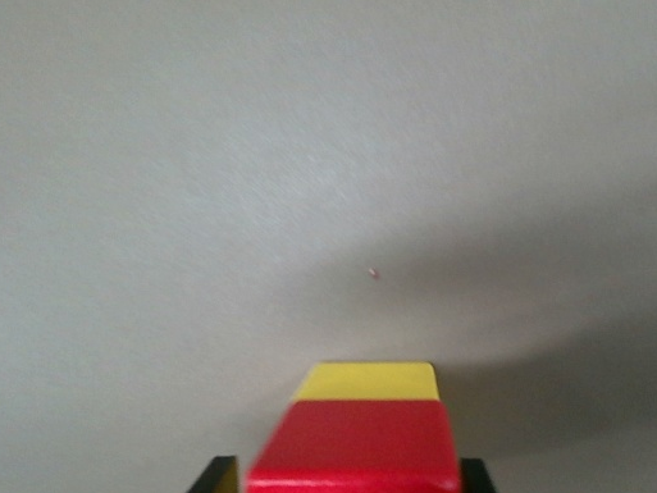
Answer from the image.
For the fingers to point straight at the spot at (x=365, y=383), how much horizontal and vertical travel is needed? 5 millimetres right, 26 millimetres up
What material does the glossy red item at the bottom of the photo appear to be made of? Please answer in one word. Plastic
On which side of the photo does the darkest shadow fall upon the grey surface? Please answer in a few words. On the right side
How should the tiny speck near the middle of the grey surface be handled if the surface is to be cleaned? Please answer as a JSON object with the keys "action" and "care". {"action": "wipe or brush the speck away", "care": "use light pressure to avoid marking the surface"}
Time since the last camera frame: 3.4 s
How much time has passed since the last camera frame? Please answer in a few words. 3.4 s
